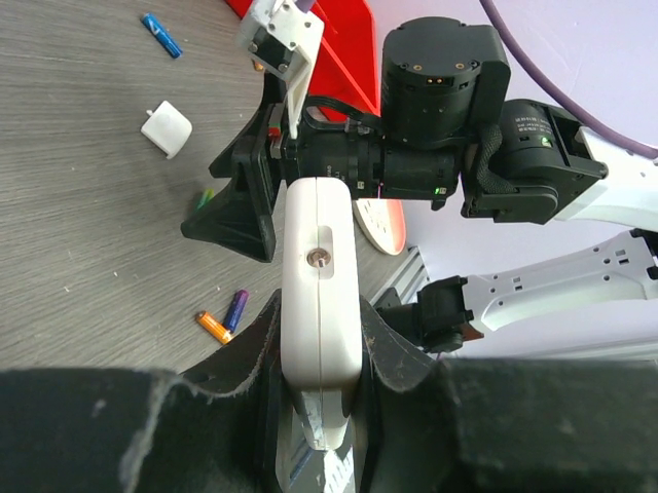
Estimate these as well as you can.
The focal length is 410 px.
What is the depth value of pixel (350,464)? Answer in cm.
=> 45.2
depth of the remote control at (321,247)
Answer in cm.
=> 9.4
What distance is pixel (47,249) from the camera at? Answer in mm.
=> 247
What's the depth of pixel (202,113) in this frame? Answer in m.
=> 0.403
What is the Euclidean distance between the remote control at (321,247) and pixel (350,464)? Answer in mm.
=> 434
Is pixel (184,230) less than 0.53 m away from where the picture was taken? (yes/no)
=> Yes
